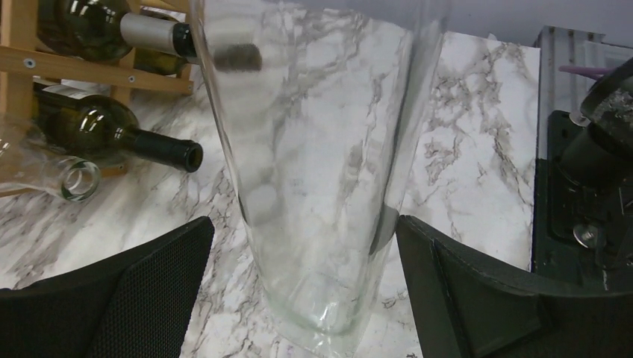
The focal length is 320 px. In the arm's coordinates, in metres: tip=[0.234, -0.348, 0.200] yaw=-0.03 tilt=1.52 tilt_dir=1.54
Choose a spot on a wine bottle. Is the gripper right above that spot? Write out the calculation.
Wine bottle: pixel (86, 122)
Spot straight below the gripper: (315, 324)
Offset right in the image: about -0.212 m
Offset up in the image: about 0.155 m
Image right, in the arm's axes = (cos(yaw), sin(yaw)) = (cos(-0.03), sin(-0.03)) = (1.000, -0.030)
Image up, in the arm's axes = (-sin(yaw), cos(yaw)) = (0.030, 1.000)
Move = offset right * image right + offset up * image up = -0.212 * (1.000, -0.030) + 0.155 * (0.030, 1.000) = (-0.207, 0.161) m
Goal = tip + move = (0.234, -0.348) + (-0.207, 0.161) = (0.027, -0.187) m
Length of the move = sqrt((-0.207)^2 + 0.161^2) = 0.262 m
Lined up (within 0.02 m)? 0.262 >= 0.02, so no
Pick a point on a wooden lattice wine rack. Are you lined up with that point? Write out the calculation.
Wooden lattice wine rack: pixel (27, 63)
Spot straight below the gripper: (315, 324)
Offset right in the image: about -0.230 m
Offset up in the image: about 0.164 m
Image right, in the arm's axes = (cos(yaw), sin(yaw)) = (cos(-0.03), sin(-0.03)) = (1.000, -0.030)
Image up, in the arm's axes = (-sin(yaw), cos(yaw)) = (0.030, 1.000)
Move = offset right * image right + offset up * image up = -0.230 * (1.000, -0.030) + 0.164 * (0.030, 1.000) = (-0.225, 0.171) m
Goal = tip + move = (0.234, -0.348) + (-0.225, 0.171) = (0.009, -0.177) m
Length of the move = sqrt((-0.225)^2 + 0.171^2) = 0.283 m
Lined up (within 0.02 m)? 0.283 >= 0.02, so no
